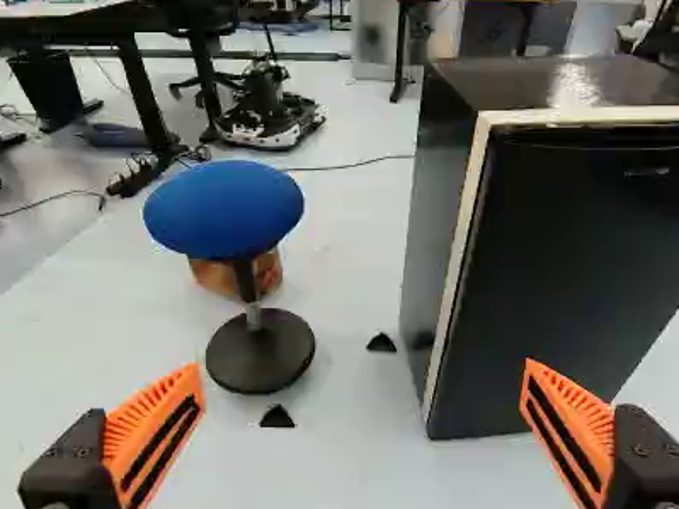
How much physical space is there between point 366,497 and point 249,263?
60.7cm

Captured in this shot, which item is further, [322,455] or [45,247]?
[45,247]

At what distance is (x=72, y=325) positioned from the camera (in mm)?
1352

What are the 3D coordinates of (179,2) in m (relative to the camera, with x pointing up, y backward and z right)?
(1.213, -2.087, -0.771)

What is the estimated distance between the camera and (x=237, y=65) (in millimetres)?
3826

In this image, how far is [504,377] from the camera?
84.9 centimetres

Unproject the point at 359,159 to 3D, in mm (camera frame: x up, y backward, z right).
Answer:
(530, -2334, 117)

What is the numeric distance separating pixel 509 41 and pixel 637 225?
9.691ft

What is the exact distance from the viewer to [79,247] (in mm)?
1715

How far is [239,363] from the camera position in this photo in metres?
1.12

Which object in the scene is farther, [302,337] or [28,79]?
[28,79]

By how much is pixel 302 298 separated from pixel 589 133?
3.463 ft

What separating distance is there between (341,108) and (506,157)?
2.59 meters

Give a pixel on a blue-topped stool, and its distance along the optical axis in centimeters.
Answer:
(225, 211), 85.9 centimeters

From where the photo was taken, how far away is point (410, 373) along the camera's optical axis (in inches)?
45.68

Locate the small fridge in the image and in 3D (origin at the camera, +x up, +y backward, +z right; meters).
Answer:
(608, 244), at (0.016, -0.647, 0.440)

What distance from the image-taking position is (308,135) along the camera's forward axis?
8.567 feet

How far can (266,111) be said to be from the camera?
8.119 feet

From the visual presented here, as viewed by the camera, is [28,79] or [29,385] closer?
[29,385]
